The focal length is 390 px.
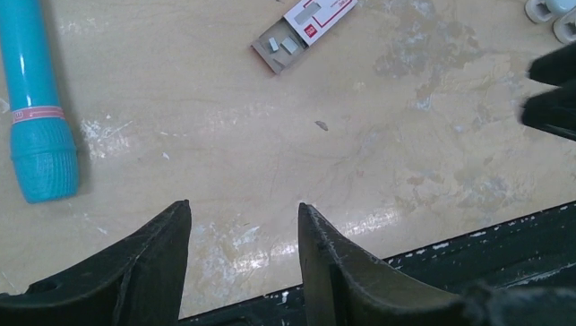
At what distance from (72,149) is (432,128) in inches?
13.19

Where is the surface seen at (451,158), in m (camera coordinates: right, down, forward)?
(0.168, -0.005, 0.407)

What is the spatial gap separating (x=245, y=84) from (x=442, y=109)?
0.205 meters

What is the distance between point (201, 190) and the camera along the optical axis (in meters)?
0.340

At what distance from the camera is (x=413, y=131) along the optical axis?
0.395 m

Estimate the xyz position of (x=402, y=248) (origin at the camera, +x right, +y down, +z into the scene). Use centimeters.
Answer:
(11.3, 8.4, 39.2)

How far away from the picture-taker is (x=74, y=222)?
31.2cm

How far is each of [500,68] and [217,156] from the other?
31.8 cm

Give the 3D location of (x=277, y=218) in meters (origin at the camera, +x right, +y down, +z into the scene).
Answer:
(-0.011, 0.051, 0.358)

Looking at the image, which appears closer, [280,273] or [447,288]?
[280,273]

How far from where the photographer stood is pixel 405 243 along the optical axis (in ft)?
1.290

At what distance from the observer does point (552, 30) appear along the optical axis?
0.441 metres

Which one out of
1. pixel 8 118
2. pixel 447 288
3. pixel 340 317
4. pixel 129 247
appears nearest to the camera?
pixel 340 317

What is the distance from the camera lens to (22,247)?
30.2cm

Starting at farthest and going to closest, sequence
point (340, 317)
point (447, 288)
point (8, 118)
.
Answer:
point (447, 288) → point (8, 118) → point (340, 317)

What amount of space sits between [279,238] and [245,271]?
0.140ft

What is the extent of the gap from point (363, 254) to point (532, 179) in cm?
41.9

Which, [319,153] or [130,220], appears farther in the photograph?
[319,153]

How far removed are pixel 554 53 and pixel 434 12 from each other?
0.201m

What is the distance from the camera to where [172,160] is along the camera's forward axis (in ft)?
1.093

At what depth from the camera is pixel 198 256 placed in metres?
0.340

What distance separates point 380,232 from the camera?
38.6 cm

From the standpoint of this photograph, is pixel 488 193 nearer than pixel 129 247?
No
